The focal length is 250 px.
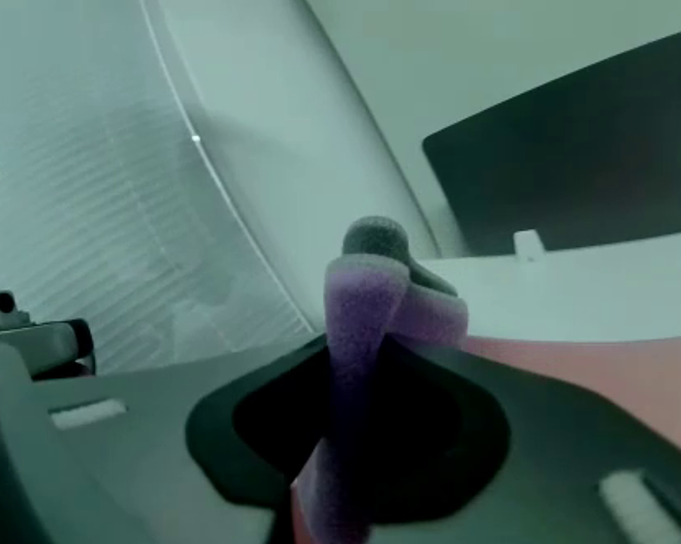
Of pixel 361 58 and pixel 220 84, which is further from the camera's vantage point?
pixel 361 58

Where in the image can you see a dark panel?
[658, 131]

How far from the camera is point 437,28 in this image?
1.103ft

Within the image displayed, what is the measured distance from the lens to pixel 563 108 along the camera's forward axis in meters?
0.190

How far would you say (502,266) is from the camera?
0.386 metres

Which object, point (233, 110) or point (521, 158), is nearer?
point (521, 158)

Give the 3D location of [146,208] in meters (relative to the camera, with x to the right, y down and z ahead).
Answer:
(-0.358, -0.099, 0.389)

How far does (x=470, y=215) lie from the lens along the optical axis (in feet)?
1.256

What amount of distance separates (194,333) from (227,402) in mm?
467

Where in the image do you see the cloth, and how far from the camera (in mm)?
(358, 295), 89 mm

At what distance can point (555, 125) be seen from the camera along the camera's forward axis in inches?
8.25

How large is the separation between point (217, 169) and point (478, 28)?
59.6 centimetres

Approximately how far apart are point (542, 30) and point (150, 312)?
87.1cm

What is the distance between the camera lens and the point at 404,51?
41.4 cm

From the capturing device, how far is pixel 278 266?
0.511 metres

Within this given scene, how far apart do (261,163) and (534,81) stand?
1.892 ft

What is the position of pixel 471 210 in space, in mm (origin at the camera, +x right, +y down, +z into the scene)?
(220, -97, 374)

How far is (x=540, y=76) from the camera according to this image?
0.924 ft

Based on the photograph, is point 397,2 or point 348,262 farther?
point 397,2
